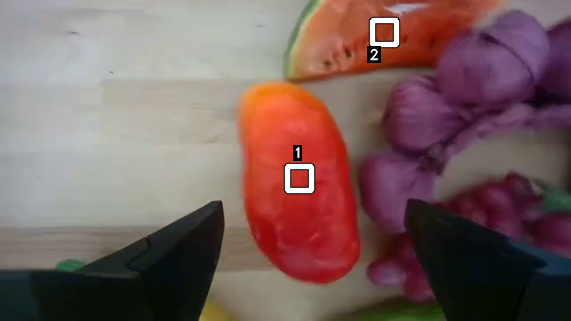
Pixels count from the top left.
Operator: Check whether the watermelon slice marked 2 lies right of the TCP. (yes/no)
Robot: yes
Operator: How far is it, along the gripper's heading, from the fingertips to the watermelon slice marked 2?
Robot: 103 mm
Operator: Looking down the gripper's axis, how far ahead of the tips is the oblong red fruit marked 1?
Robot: 44 mm
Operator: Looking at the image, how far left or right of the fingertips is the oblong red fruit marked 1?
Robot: 4 mm left
